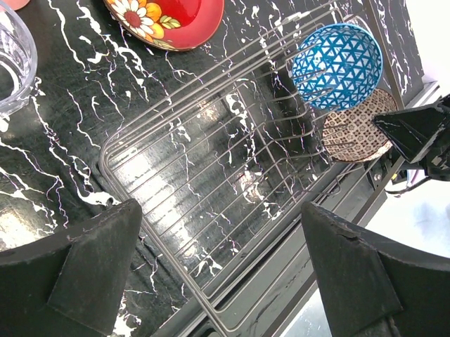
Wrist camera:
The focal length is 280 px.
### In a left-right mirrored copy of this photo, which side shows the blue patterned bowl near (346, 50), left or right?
left

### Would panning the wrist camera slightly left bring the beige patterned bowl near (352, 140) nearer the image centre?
no

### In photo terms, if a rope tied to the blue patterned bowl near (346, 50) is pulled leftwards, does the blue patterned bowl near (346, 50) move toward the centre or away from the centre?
toward the centre

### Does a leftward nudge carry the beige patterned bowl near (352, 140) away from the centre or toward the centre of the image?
toward the centre

